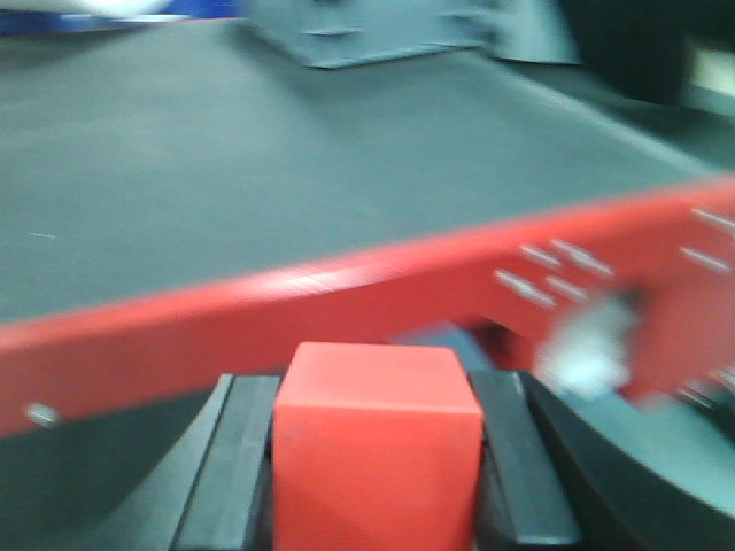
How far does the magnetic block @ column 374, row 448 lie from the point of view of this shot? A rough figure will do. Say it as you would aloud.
Ninety-two millimetres
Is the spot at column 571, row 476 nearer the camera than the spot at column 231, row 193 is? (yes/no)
Yes
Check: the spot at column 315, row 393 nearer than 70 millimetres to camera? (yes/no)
No
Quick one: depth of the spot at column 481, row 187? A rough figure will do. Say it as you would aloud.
Six hundred forty-eight millimetres
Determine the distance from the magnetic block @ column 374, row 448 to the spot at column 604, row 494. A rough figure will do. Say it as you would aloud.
Thirty-five millimetres
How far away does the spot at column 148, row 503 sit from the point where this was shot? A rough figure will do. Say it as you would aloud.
Seventy-seven millimetres
